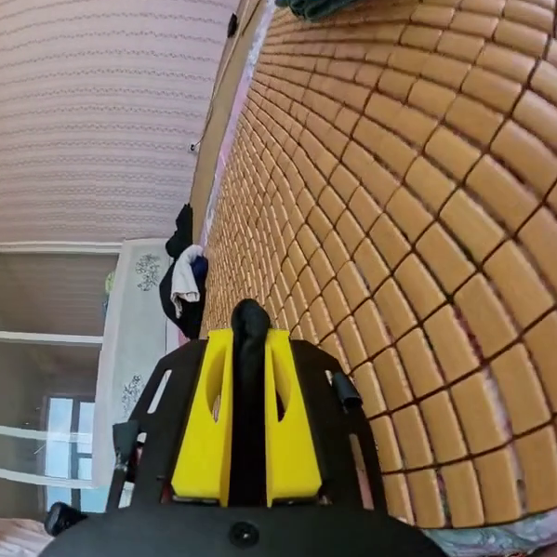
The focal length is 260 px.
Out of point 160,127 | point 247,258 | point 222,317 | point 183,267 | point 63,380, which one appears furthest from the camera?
point 160,127

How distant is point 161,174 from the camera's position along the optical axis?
1727mm

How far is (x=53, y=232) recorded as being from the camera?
1.70m

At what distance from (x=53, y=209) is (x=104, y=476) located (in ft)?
6.49

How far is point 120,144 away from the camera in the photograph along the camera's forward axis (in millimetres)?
1473

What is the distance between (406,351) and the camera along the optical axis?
0.510 feet

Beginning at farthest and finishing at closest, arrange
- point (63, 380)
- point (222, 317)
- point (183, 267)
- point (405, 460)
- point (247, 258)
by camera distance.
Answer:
point (63, 380) > point (183, 267) > point (222, 317) > point (247, 258) > point (405, 460)

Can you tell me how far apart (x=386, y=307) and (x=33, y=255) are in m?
2.73

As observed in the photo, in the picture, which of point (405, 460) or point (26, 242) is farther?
point (26, 242)

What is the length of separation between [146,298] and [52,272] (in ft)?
3.25

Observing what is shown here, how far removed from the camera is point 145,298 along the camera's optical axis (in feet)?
5.53

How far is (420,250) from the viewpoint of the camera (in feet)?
0.52

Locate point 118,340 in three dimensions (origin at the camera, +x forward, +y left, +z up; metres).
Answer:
(1.434, 1.026, -0.369)

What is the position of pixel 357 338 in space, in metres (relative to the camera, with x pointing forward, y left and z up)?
(0.199, -0.063, -0.045)

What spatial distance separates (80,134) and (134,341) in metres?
1.47

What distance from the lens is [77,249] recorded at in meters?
1.83

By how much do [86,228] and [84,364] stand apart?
45.31 inches

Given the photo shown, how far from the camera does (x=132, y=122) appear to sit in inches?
55.16

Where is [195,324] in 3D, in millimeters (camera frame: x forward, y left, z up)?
(921, 307, -167)

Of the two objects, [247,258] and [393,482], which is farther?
[247,258]

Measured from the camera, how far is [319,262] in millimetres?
263

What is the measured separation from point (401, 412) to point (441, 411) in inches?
1.21

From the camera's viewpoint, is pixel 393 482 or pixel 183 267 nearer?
pixel 393 482
